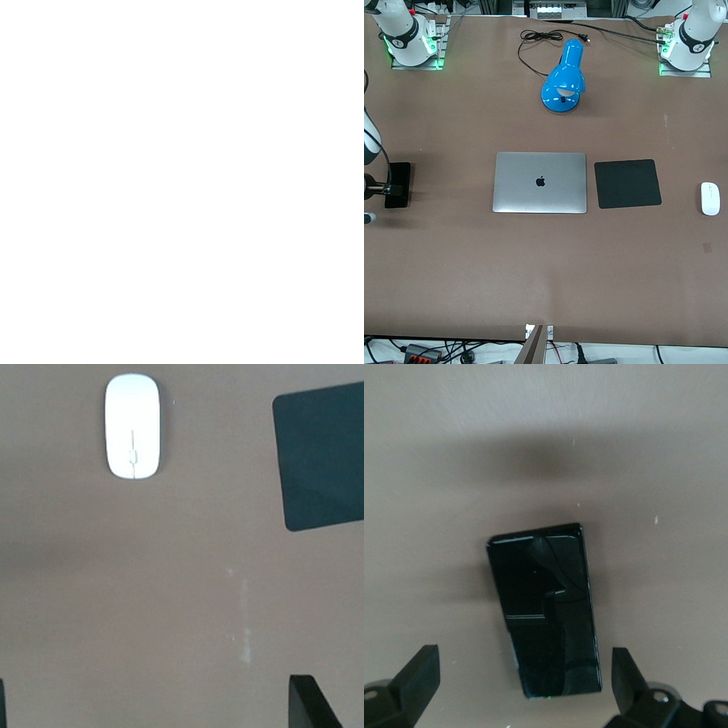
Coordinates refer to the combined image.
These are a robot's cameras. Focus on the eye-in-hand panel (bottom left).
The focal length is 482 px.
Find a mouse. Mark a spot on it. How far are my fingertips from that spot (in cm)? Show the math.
Where the fingertips would meet: pixel (149, 685), depth ≈ 16.4 cm
Mouse: pixel (134, 425), depth ≈ 51.1 cm
Ahead = object depth - fingertip depth = 51.1 - 16.4 = 34.7 cm
Right of the fingertips ≈ -3.8 cm
Down from the fingertips ≈ -14.6 cm
Total distance = sqrt(ahead^2 + right^2 + down^2) = sqrt(34.7^2 + (-3.8)^2 + (-14.6)^2) = 37.8 cm
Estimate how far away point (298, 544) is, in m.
0.580
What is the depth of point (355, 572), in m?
0.595
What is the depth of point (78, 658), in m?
0.609
